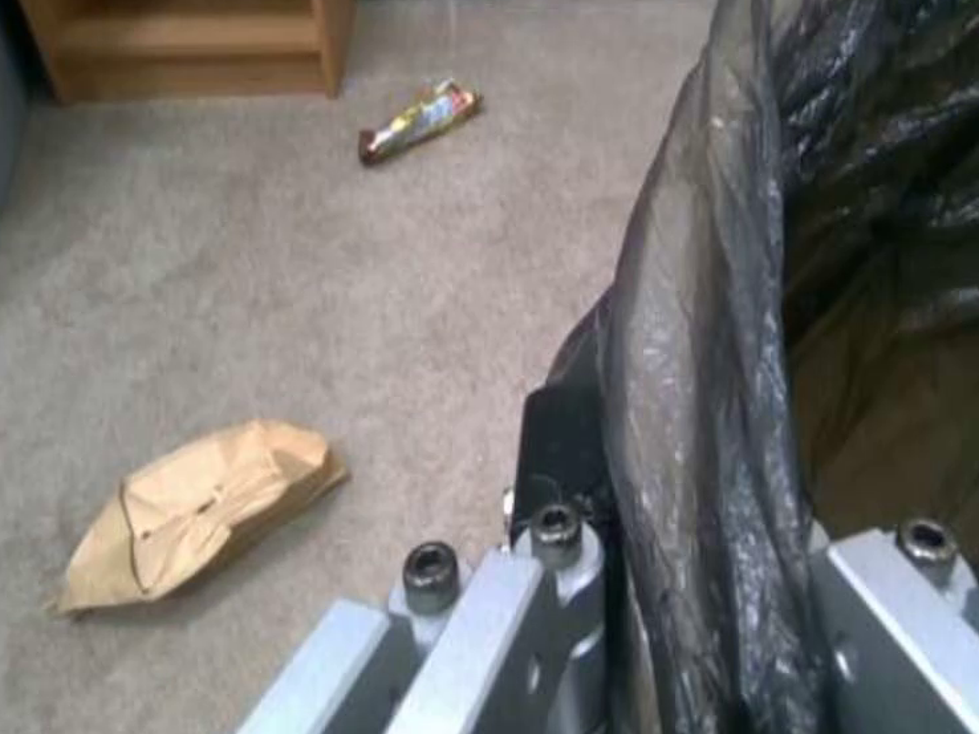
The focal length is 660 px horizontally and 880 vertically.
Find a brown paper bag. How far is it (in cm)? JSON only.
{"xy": [194, 509], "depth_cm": 52.4}
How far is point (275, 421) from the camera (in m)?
0.60
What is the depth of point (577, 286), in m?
0.79
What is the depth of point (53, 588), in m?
0.52
